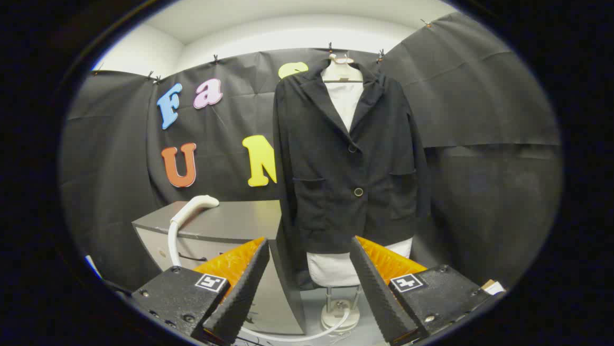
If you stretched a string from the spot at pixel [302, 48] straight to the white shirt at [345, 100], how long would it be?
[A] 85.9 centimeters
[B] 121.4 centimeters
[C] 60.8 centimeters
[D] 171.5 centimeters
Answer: [A] 85.9 centimeters
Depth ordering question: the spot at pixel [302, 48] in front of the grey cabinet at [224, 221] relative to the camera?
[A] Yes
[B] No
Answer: [B] No
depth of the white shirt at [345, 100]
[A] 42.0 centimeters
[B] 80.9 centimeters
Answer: [A] 42.0 centimeters
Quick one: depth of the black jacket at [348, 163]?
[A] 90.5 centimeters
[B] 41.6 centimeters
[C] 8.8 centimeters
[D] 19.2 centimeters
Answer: [B] 41.6 centimeters
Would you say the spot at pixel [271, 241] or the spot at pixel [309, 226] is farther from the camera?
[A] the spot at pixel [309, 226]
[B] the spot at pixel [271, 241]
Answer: [A] the spot at pixel [309, 226]
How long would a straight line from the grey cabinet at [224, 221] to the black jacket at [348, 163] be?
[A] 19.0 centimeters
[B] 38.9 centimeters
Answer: [B] 38.9 centimeters
